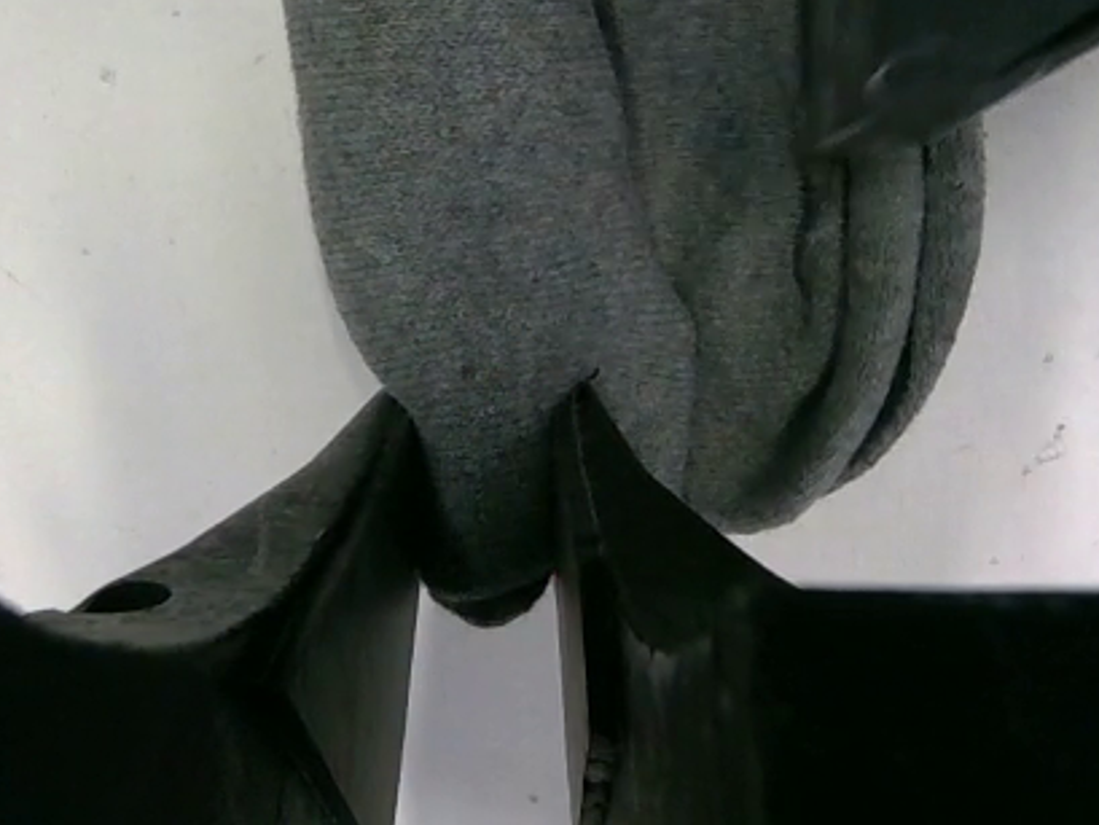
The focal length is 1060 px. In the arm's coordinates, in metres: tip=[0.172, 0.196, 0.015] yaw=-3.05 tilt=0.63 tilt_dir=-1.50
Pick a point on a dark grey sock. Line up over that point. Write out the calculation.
Dark grey sock: at (562, 189)
Spot straight below the gripper: (488, 402)
Error right in the picture ≈ 0.010 m
Error up in the picture ≈ 0.034 m
Picture right, in the arm's axes = (cos(yaw), sin(yaw)) = (cos(-3.05), sin(-3.05)) = (-0.996, -0.091)
Picture up, in the arm's axes = (-sin(yaw), cos(yaw)) = (0.091, -0.996)
Move = error right × picture right + error up × picture up = 0.010 × (-0.996, -0.091) + 0.034 × (0.091, -0.996) = (-0.007, -0.035) m
Goal = tip + move = (0.172, 0.196) + (-0.007, -0.035) = (0.165, 0.161) m
Length of the move = √((-0.007)² + (-0.035)²) = 0.036 m
Already lined up (within 0.02 m)? 0.036 ≥ 0.02, so no
